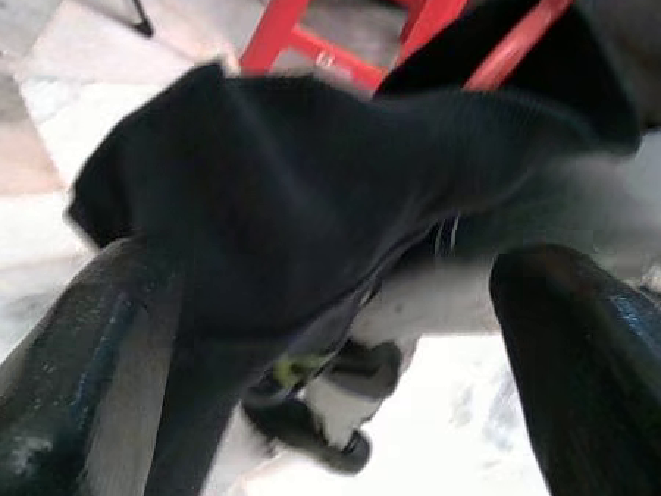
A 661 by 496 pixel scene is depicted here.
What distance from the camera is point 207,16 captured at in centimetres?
112.0

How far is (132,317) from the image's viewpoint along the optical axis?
0.069 metres

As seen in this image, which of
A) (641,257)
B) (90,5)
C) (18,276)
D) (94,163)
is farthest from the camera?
(90,5)

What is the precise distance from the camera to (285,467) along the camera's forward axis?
0.763m

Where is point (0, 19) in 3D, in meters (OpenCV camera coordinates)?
(-0.548, -0.380, 0.929)

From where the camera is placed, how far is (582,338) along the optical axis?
0.075m

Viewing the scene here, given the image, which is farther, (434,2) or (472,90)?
(434,2)

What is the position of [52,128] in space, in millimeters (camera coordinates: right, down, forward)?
(-428, -184, 874)

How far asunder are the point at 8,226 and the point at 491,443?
0.763 m

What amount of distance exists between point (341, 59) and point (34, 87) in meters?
0.510

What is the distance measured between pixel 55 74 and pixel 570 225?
0.906 m

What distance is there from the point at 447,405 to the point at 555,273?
2.844 feet

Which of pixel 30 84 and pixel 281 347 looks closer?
pixel 281 347

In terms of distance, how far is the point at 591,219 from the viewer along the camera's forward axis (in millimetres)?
249

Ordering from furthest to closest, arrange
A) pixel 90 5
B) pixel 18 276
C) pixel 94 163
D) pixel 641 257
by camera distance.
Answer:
pixel 90 5 → pixel 18 276 → pixel 641 257 → pixel 94 163

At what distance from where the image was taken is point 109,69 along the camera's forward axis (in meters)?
0.967

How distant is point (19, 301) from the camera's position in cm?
73.7

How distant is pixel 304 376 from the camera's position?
348mm

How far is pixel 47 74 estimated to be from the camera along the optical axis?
915 millimetres

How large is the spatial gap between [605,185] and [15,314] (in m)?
0.711

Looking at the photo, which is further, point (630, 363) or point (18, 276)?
point (18, 276)

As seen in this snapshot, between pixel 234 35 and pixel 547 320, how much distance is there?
114.2 centimetres

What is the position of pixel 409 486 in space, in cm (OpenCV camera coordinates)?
(10.6, 32.4, 82.0)
